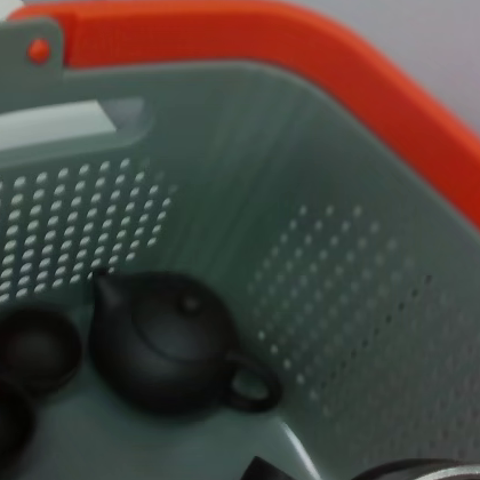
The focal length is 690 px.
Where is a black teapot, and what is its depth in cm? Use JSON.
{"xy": [166, 349], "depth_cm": 33.6}
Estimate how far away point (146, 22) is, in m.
0.256
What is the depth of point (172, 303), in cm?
34.7
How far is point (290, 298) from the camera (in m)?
0.350
